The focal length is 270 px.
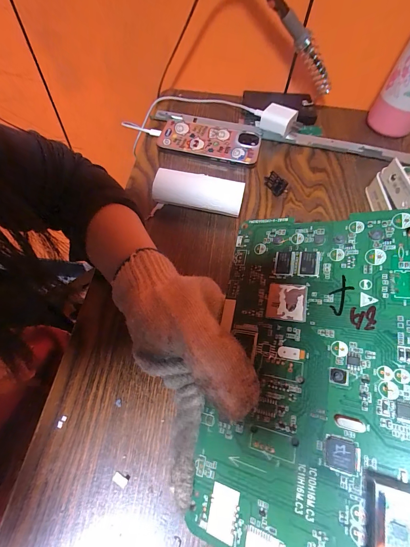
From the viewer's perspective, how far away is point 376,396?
0.371 feet

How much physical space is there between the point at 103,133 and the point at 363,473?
715mm

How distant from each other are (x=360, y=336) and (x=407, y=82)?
0.404 meters

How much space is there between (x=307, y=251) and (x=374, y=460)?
0.313 ft

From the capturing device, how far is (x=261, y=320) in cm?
14.6

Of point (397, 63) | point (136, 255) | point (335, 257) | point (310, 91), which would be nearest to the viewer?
point (335, 257)

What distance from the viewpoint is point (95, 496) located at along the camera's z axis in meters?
0.195

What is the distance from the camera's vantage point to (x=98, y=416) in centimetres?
22.1

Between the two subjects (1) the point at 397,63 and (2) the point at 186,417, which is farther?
(1) the point at 397,63

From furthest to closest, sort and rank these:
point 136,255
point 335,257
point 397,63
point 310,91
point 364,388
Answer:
1. point 310,91
2. point 397,63
3. point 136,255
4. point 335,257
5. point 364,388

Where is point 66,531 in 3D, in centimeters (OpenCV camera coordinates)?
(-9.5, 17.7, 18.6)

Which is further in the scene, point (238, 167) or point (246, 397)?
point (238, 167)

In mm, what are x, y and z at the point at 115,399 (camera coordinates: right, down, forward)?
(-75, 106, 228)

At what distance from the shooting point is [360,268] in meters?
0.134

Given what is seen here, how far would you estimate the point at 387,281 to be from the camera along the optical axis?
12.6cm

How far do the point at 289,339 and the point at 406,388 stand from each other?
49mm

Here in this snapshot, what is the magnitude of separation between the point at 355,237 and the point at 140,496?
225mm

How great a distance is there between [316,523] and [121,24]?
21.93 inches

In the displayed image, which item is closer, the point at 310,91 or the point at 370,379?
the point at 370,379

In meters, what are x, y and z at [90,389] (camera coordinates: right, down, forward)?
(-0.098, 0.099, 0.232)

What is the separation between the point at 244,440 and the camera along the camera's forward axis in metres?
0.129

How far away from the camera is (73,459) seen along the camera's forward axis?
20.6 cm

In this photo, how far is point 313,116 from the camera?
42.5 centimetres
